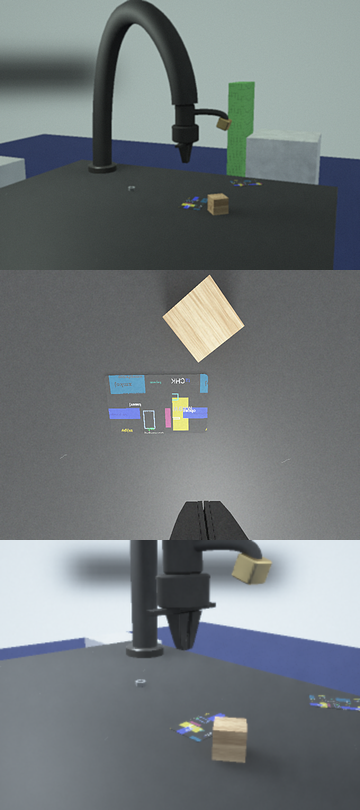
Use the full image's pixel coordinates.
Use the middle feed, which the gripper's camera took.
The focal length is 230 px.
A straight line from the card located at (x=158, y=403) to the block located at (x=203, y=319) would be 8.4 cm long.
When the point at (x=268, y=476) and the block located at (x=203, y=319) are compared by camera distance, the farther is the point at (x=268, y=476).
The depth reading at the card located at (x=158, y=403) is 20.0 cm.
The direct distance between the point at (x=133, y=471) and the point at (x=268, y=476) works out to 13.2 cm.
